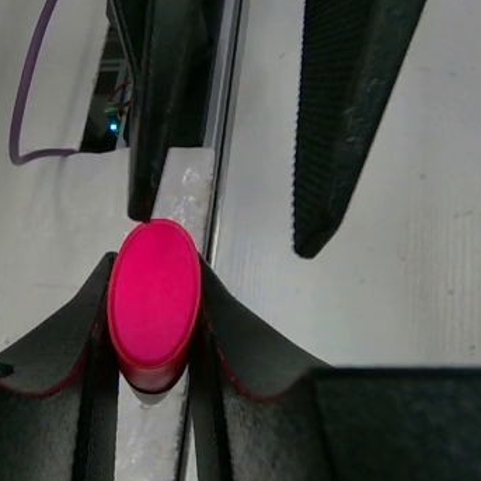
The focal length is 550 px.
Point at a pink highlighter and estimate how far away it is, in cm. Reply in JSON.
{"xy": [154, 282], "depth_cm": 9.5}
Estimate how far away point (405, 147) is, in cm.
41.7
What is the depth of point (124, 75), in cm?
52.1
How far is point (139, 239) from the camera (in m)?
0.10
